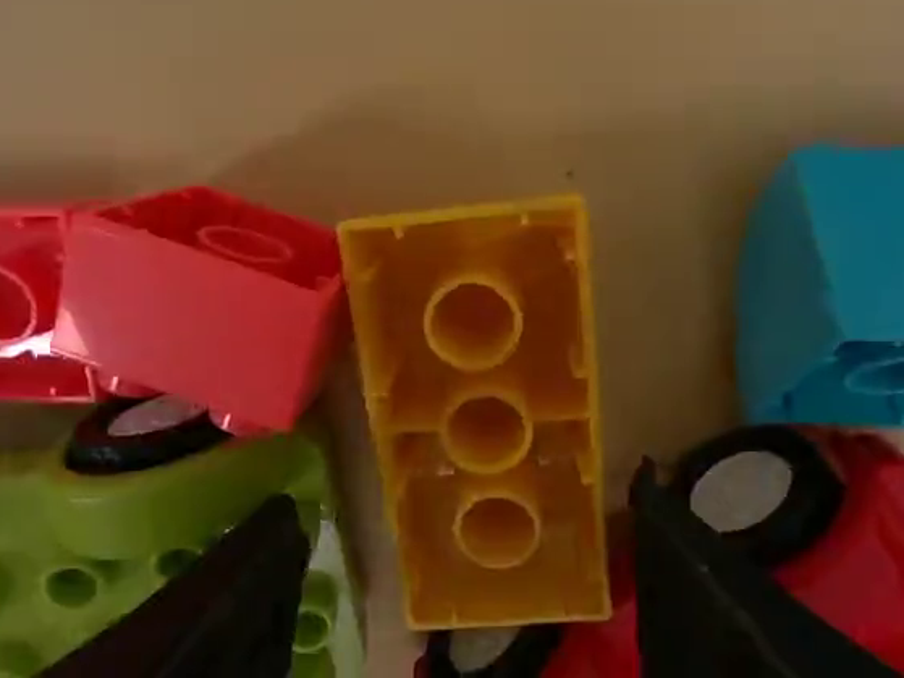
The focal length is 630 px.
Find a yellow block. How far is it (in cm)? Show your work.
Pixel: (492, 418)
Opposite edges: (370, 422), (598, 406)
Size in pixels = √((598 − 370)² + (422 − 406)²) = 229 px
Physical size ≈ 3.2 cm
Distance from the camera = focal length × physical size / size in pixels = 630 × 3.2 / 229 = 8.8 cm
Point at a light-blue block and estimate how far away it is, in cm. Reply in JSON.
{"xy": [880, 283], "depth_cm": 7.7}
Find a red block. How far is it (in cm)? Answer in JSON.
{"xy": [202, 306], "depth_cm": 7.7}
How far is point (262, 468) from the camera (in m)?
0.102
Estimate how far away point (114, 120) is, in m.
0.104
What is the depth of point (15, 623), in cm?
9.9
